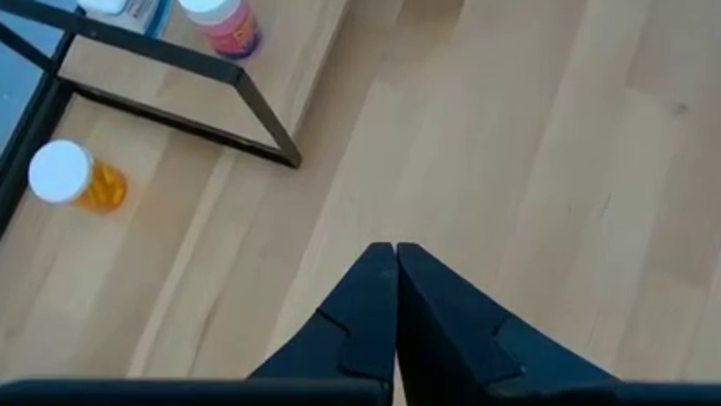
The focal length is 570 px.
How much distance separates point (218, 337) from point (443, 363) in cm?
38.1

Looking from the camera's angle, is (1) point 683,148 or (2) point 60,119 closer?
(1) point 683,148

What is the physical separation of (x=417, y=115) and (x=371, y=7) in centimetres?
10.3

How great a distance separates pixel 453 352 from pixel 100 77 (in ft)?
1.420

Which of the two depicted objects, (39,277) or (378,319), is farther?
(39,277)

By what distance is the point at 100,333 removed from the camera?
43.0 centimetres

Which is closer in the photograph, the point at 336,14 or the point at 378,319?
the point at 378,319

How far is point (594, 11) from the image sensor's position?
0.459 metres

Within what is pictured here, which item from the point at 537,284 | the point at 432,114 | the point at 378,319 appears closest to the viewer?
the point at 378,319

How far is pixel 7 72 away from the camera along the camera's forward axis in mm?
1344

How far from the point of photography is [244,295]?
429 mm

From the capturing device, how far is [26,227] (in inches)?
17.73

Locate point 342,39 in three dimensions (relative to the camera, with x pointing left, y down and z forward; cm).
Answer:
(1.6, -13.7, 46.6)

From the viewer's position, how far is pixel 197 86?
16.40 inches

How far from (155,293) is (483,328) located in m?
0.405

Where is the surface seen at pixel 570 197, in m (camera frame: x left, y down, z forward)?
(-0.158, -0.004, 0.430)

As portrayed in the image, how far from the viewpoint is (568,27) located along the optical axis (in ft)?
1.502

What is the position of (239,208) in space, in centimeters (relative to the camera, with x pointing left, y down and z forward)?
(9.6, 0.4, 44.3)

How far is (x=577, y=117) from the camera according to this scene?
17.42 inches

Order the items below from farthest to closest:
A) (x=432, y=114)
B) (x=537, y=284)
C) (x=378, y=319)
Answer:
(x=432, y=114) → (x=537, y=284) → (x=378, y=319)

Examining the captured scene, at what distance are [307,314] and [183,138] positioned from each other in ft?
0.575

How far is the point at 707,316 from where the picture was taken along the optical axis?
1.335ft

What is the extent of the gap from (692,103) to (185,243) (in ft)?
1.340
